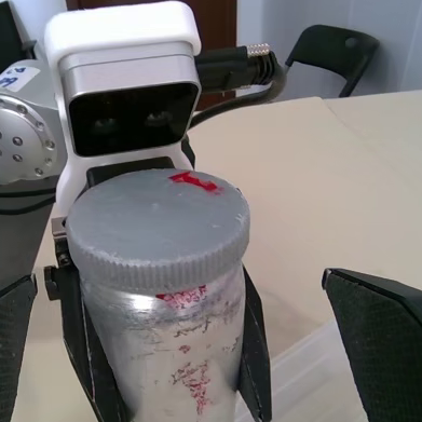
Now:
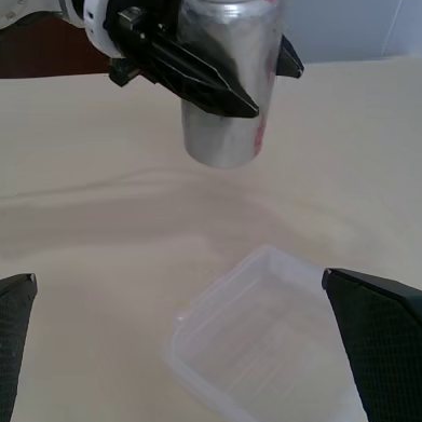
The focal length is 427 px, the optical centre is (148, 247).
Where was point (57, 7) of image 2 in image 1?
moved
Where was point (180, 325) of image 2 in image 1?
hidden
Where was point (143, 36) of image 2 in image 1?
moved
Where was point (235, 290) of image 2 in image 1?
[318, 357]
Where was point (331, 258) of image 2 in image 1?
out of view
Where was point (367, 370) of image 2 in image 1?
on the gripper
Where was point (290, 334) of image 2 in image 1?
hidden
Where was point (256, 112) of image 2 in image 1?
moved
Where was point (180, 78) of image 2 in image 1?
moved
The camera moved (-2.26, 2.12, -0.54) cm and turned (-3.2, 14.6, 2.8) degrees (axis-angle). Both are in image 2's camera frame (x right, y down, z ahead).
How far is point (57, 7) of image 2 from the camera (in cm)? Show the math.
In image 1: it moved, so can't triangulate
Depth by eye ~ 25.5 cm
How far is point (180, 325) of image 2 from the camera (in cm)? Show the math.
In image 1: hidden, so can't triangulate
Depth by eye ~ 28.7 cm
